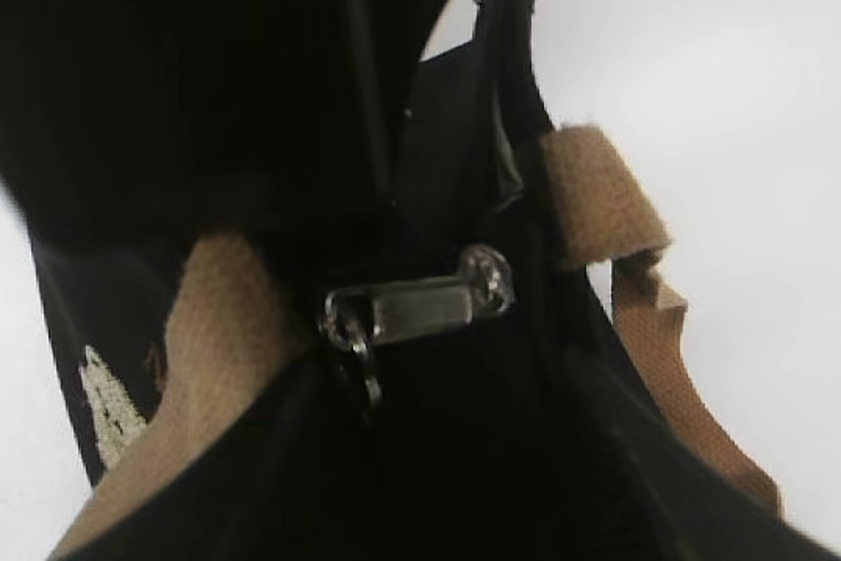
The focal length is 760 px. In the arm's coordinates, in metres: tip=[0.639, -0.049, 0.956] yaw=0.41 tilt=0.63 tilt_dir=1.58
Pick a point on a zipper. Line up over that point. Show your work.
Zipper: pixel (415, 303)
Where the gripper would land: (443, 420)
Error right in the image ≈ -0.009 m
Error up in the image ≈ 0.016 m
Image right, in the arm's axes = (cos(yaw), sin(yaw)) = (cos(0.41), sin(0.41)) = (0.917, 0.399)
Image up, in the arm's axes = (-sin(yaw), cos(yaw)) = (-0.399, 0.917)
Move = error right * image right + error up * image up = -0.009 * (0.917, 0.399) + 0.016 * (-0.399, 0.917) = (-0.015, 0.011) m
Goal = tip + move = (0.639, -0.049) + (-0.015, 0.011) = (0.624, -0.038) m
Length of the move = sqrt((-0.015)^2 + 0.011^2) = 0.019 m
Already lined up (within 0.02 m)? 0.019 < 0.02, so yes
